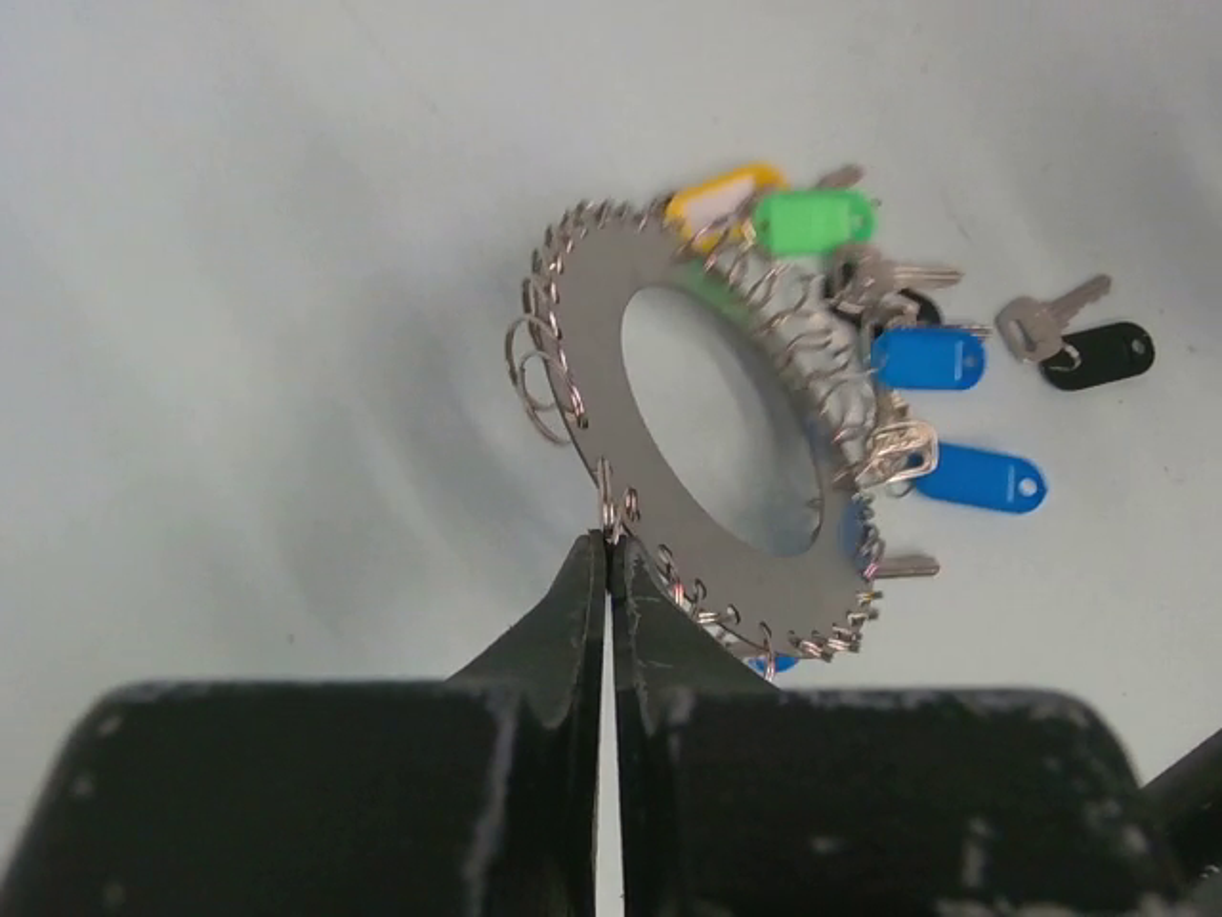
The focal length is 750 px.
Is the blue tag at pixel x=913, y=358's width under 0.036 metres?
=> Yes
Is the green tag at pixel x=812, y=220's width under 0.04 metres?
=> Yes
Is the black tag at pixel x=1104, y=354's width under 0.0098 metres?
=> No
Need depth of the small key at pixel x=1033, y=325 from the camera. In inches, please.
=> About 11.2 inches
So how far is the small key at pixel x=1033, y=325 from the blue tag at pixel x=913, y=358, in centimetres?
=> About 5.8 centimetres
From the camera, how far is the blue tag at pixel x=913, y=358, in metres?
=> About 0.269 metres
